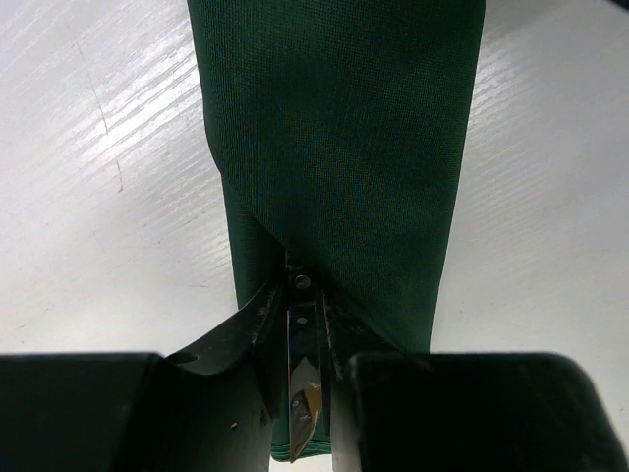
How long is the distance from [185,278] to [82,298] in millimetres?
51

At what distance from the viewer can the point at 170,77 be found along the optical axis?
0.124 meters

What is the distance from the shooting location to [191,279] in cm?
17.0

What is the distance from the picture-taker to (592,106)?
13.1cm

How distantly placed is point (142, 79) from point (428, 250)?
117mm

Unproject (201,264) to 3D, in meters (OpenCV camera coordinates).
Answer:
(-0.050, 0.010, 0.165)

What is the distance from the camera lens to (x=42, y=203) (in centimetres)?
14.8

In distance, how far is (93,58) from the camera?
4.75 inches

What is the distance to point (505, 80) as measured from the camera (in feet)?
0.414

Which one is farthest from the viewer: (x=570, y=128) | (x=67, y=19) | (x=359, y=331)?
(x=570, y=128)

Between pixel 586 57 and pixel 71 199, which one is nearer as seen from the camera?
pixel 586 57

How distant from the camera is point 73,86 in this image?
0.410ft

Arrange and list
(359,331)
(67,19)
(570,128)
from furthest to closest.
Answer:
(570,128)
(67,19)
(359,331)

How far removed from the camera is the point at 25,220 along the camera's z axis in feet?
0.498

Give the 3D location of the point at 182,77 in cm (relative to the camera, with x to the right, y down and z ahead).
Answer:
(-4.4, -5.3, 12.4)

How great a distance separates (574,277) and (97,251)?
210 millimetres

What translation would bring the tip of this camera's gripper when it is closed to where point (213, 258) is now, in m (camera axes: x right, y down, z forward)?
(-0.038, -0.009, 0.014)

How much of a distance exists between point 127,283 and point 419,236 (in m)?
0.127

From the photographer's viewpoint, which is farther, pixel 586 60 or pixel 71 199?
pixel 71 199

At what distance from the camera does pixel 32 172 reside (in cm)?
14.1

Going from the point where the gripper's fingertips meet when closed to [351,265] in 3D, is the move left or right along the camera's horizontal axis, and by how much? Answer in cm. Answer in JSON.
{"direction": "right", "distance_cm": 1.8}

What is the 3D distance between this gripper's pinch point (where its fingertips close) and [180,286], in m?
0.060

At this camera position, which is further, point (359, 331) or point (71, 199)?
point (71, 199)

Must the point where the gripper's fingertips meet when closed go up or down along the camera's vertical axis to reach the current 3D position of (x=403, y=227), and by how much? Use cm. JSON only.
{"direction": "up", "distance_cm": 2.1}

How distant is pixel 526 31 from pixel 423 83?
0.038 metres

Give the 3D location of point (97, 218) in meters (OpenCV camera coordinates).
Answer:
(-0.087, -0.009, 0.152)

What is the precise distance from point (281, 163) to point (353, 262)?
0.146ft
